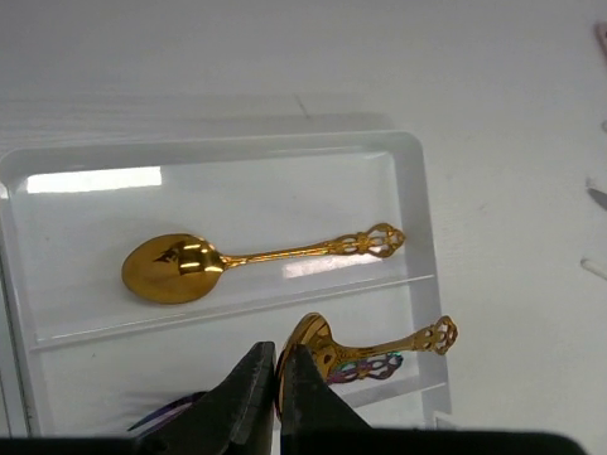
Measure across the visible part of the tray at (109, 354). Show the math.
Physical size ≈ 28.7 cm
Edges: (14, 297), (434, 259)
Size in pixels = √((434 - 14)² + (297 - 259)²) = 422 px
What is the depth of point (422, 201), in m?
0.379
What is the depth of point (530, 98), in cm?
42.2
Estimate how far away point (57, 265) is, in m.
0.286
